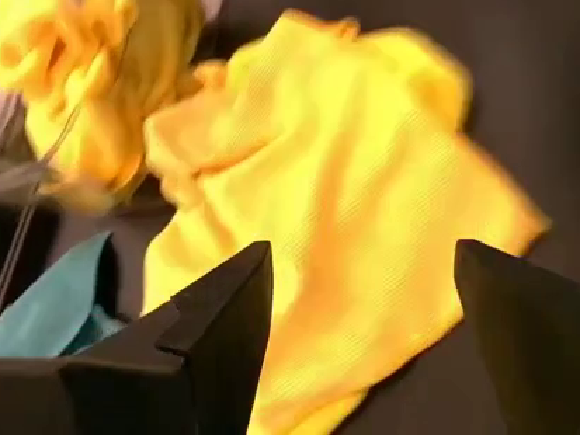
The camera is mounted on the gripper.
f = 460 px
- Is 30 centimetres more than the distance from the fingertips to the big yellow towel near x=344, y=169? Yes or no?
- yes
